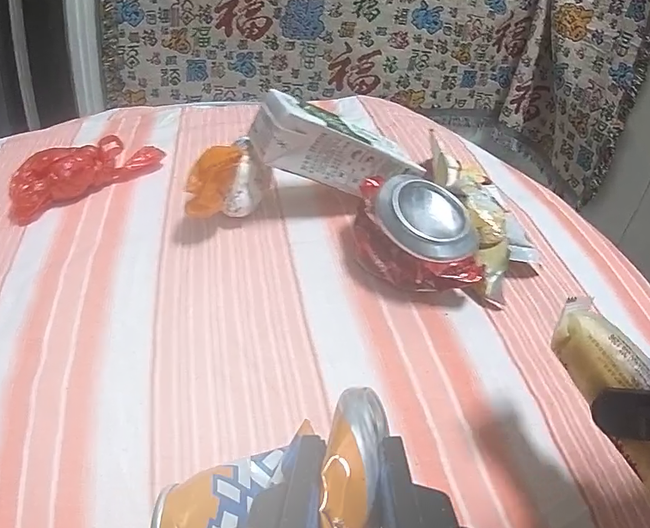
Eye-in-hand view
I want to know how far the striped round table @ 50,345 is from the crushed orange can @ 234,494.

about 173 millimeters

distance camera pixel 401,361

about 240 millimeters

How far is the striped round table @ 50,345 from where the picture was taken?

about 225 millimeters

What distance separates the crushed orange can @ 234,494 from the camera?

about 110 millimeters

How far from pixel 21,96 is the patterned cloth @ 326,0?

about 661 millimeters

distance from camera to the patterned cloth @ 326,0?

about 862 millimeters

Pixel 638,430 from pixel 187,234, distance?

about 278 millimeters

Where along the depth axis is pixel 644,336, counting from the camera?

about 264 millimeters

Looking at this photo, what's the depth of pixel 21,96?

about 798 millimeters

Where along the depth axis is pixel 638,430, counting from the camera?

about 131 millimeters

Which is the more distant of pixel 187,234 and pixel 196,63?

pixel 196,63

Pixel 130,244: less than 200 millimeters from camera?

no

